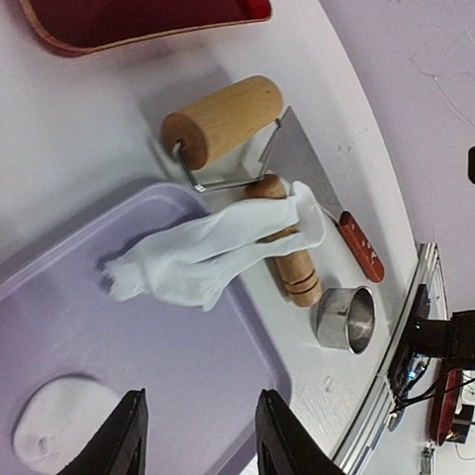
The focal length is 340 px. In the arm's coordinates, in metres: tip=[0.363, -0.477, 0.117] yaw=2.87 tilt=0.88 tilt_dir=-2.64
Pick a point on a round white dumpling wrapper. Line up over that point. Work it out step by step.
Round white dumpling wrapper: pixel (63, 415)
Spot straight below the gripper: (85, 343)
Error right in the image ≈ -0.015 m
Error up in the image ≈ -0.042 m
Image right, in the arm's axes = (cos(yaw), sin(yaw)) = (cos(2.87), sin(2.87)) = (-0.963, 0.268)
Image up, in the arm's axes = (-sin(yaw), cos(yaw)) = (-0.268, -0.963)
Move = error right * image right + error up * image up = -0.015 * (-0.963, 0.268) + (-0.042) * (-0.268, -0.963) = (0.026, 0.036) m
Goal = tip + move = (0.363, -0.477) + (0.026, 0.036) = (0.389, -0.441) m
Distance to move = sqrt(0.026^2 + 0.036^2) = 0.044 m
Lined up to begin with (within 0.02 m)? 0.044 >= 0.02, so no
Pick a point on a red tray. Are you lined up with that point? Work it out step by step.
Red tray: pixel (72, 29)
Spot straight below the gripper: (85, 343)
Error right in the image ≈ -0.026 m
Error up in the image ≈ 0.188 m
Image right, in the arm's axes = (cos(yaw), sin(yaw)) = (cos(2.87), sin(2.87)) = (-0.963, 0.268)
Image up, in the arm's axes = (-sin(yaw), cos(yaw)) = (-0.268, -0.963)
Move = error right * image right + error up * image up = -0.026 * (-0.963, 0.268) + 0.188 * (-0.268, -0.963) = (-0.025, -0.188) m
Goal = tip + move = (0.363, -0.477) + (-0.025, -0.188) = (0.338, -0.665) m
Distance to move = sqrt((-0.025)^2 + (-0.188)^2) = 0.190 m
Lined up (within 0.02 m)? 0.190 >= 0.02, so no
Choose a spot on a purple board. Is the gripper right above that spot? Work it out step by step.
Purple board: pixel (50, 324)
Spot straight below the gripper: (85, 343)
Error right in the image ≈ -0.020 m
Error up in the image ≈ 0.011 m
Image right, in the arm's axes = (cos(yaw), sin(yaw)) = (cos(2.87), sin(2.87)) = (-0.963, 0.268)
Image up, in the arm's axes = (-sin(yaw), cos(yaw)) = (-0.268, -0.963)
Move = error right * image right + error up * image up = -0.020 * (-0.963, 0.268) + 0.011 * (-0.268, -0.963) = (0.016, -0.016) m
Goal = tip + move = (0.363, -0.477) + (0.016, -0.016) = (0.379, -0.493) m
Distance to move = sqrt(0.016^2 + (-0.016)^2) = 0.023 m
Lined up (within 0.02 m)? 0.023 >= 0.02, so no
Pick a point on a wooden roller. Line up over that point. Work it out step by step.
Wooden roller: pixel (211, 126)
Spot straight below the gripper: (85, 343)
Error right in the image ≈ 0.055 m
Error up in the image ≈ 0.124 m
Image right, in the arm's axes = (cos(yaw), sin(yaw)) = (cos(2.87), sin(2.87)) = (-0.963, 0.268)
Image up, in the arm's axes = (-sin(yaw), cos(yaw)) = (-0.268, -0.963)
Move = error right * image right + error up * image up = 0.055 * (-0.963, 0.268) + 0.124 * (-0.268, -0.963) = (-0.086, -0.105) m
Goal = tip + move = (0.363, -0.477) + (-0.086, -0.105) = (0.277, -0.582) m
Distance to move = sqrt((-0.086)^2 + (-0.105)^2) = 0.136 m
Lined up to begin with (within 0.02 m)? 0.136 >= 0.02, so no
